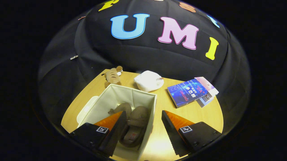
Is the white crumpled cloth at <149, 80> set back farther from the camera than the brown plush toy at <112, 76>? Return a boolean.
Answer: False
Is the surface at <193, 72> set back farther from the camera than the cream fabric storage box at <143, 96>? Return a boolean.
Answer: True
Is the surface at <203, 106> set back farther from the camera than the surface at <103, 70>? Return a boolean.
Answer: False
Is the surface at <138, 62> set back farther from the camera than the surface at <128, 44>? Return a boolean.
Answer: True
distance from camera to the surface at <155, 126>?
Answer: 30.0cm.
